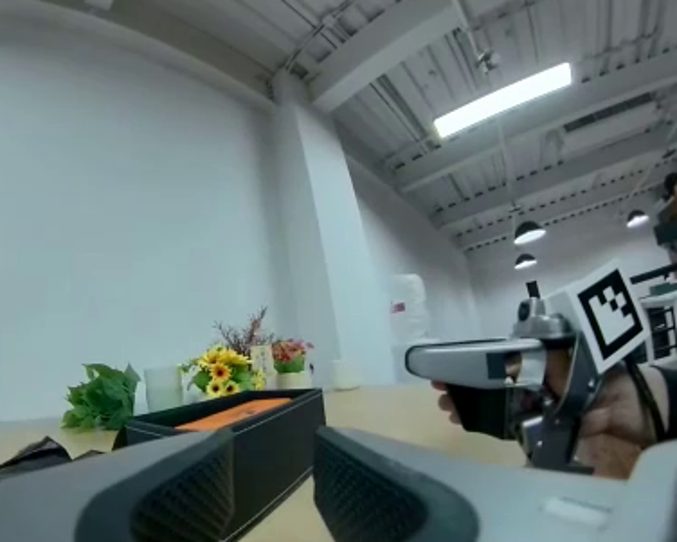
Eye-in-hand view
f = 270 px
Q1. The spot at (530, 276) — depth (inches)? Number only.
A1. 200.8

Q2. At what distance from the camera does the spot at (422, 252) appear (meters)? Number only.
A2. 3.960

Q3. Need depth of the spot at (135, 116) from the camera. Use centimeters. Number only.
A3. 97.2

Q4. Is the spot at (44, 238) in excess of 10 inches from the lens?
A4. yes

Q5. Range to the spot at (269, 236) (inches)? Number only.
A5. 58.5

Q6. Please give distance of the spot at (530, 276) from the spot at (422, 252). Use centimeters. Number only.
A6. 288.4

